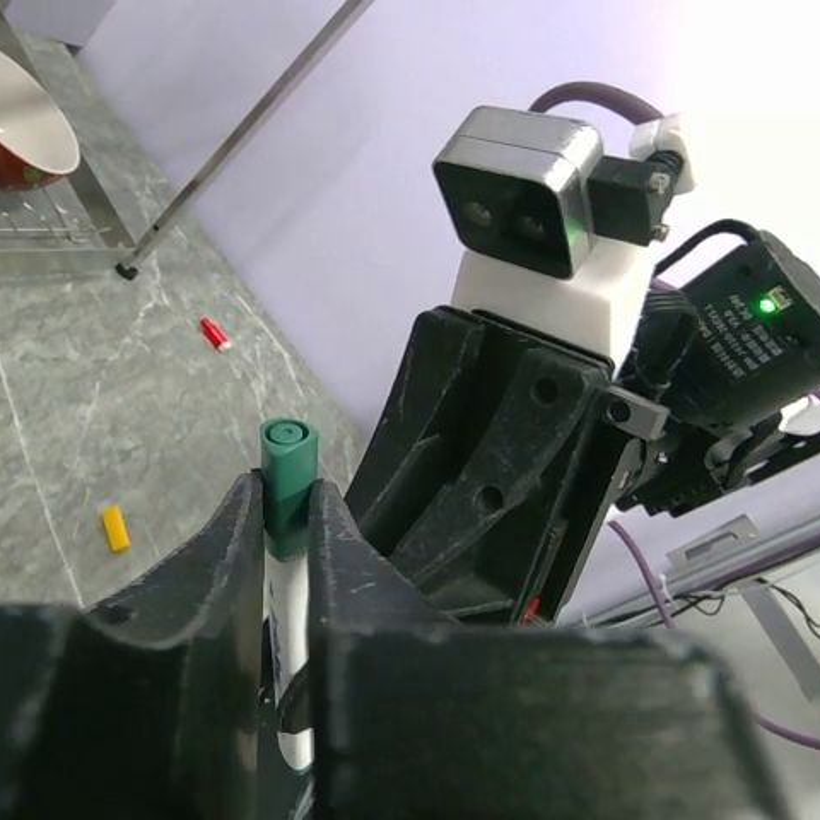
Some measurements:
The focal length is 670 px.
The separation between the fingertips and the small green pen cap measures 1.8 cm.
